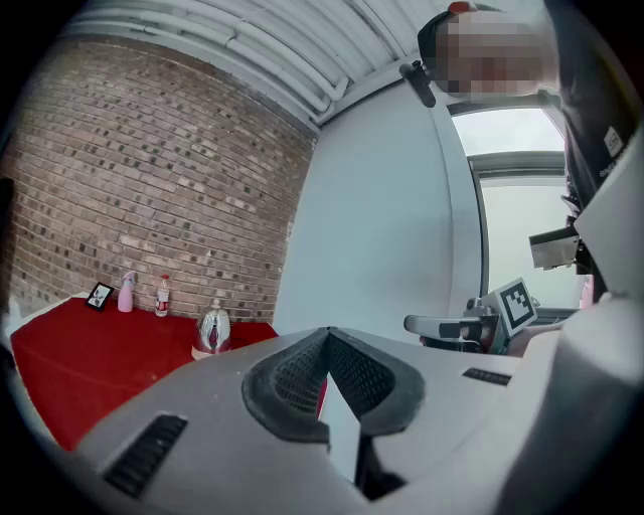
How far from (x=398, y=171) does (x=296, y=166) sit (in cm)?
88.3

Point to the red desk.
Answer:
[91, 372]

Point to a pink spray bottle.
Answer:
(125, 293)

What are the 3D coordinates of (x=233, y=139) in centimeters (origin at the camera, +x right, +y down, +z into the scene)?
(-62.2, -79.5, 80.7)

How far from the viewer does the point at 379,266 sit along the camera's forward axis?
2.006ft

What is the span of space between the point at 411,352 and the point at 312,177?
51.39 inches

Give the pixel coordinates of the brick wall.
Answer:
(151, 181)

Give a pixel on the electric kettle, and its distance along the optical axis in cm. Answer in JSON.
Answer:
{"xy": [213, 331], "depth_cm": 44.3}

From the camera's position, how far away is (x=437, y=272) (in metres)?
0.452

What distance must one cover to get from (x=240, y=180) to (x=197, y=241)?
484mm

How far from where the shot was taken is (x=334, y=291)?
0.742 meters

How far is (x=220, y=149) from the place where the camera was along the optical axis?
0.760m

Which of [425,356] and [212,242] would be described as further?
[212,242]

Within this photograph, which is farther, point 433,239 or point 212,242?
point 212,242

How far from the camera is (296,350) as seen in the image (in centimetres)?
7.6

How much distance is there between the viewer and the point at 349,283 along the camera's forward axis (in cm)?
69.3

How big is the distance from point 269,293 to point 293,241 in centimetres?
42.1

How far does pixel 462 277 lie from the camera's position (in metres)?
0.368

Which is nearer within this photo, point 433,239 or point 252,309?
point 433,239

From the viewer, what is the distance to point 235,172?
85.5cm

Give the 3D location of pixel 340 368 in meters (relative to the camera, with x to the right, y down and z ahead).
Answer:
(0.011, 0.077, 0.087)
